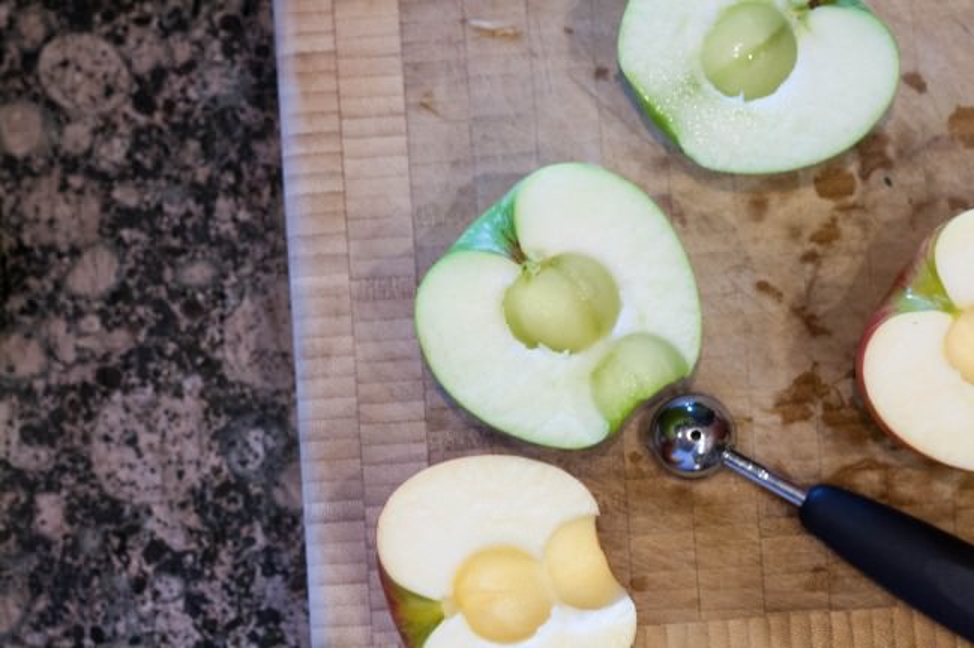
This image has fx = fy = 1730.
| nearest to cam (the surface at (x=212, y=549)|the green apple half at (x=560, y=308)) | The green apple half at (x=560, y=308) |
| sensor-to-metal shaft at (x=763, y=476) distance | 45.6 centimetres |
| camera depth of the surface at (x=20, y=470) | 53.0 centimetres |
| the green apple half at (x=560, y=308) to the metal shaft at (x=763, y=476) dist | 7.5 centimetres |
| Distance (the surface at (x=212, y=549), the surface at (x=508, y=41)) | 18.0 centimetres |
